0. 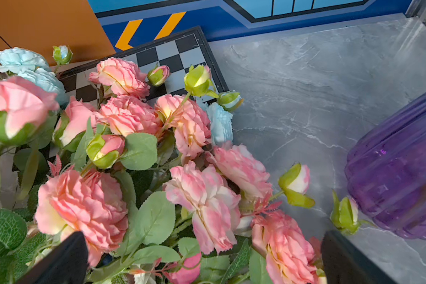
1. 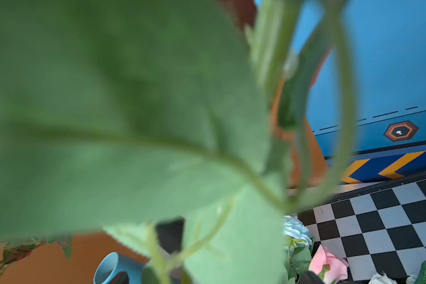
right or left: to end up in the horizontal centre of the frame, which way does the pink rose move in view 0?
right
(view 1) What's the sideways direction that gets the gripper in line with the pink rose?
right
